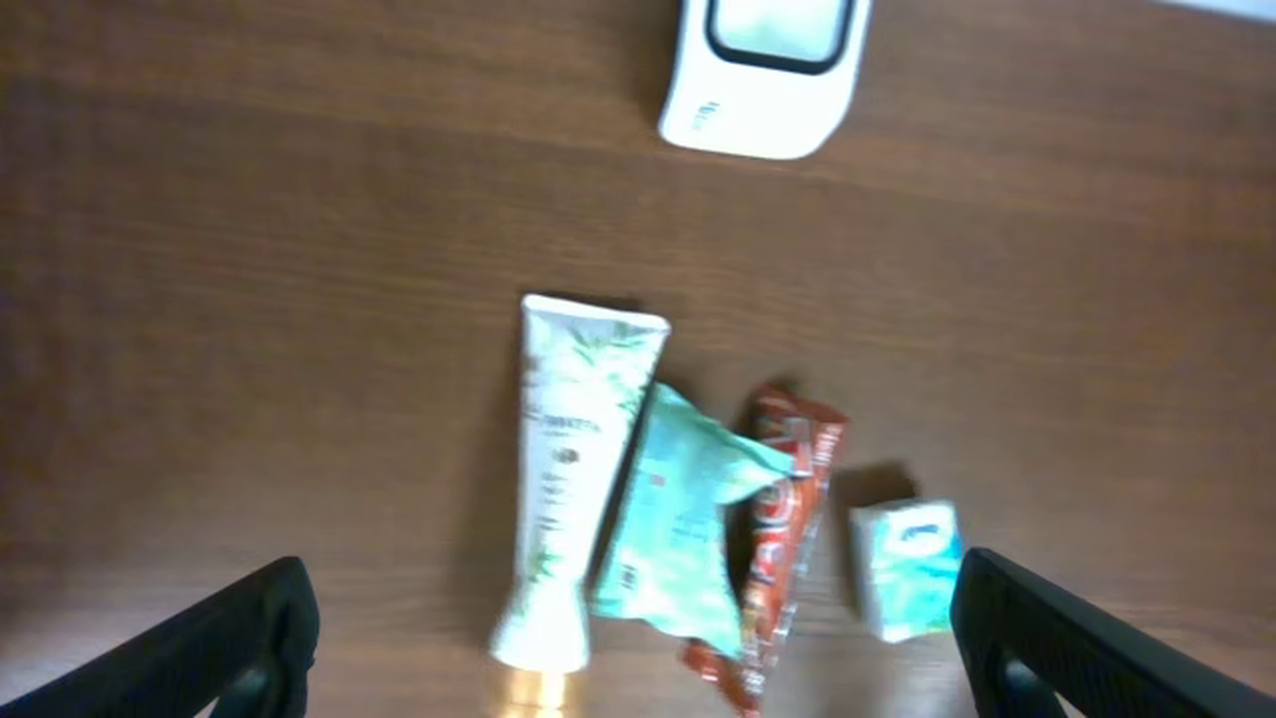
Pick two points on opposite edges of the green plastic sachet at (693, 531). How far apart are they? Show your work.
True span ≈ 11.6 cm
Endpoints: (665, 632), (722, 428)
Span in pixels = √((722 - 665)² + (632 - 428)²) = 212 px
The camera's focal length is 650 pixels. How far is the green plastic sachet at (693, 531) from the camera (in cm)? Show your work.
Depth = focal length × true span / span in pixels = 650 × 11.6 / 212 = 35.6 cm
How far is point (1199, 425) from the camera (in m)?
0.432
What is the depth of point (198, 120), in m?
0.339
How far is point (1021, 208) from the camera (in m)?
0.413
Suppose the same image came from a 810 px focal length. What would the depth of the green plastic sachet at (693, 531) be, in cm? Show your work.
Depth = focal length × true span / span in pixels = 810 × 11.6 / 212 = 44.3 cm
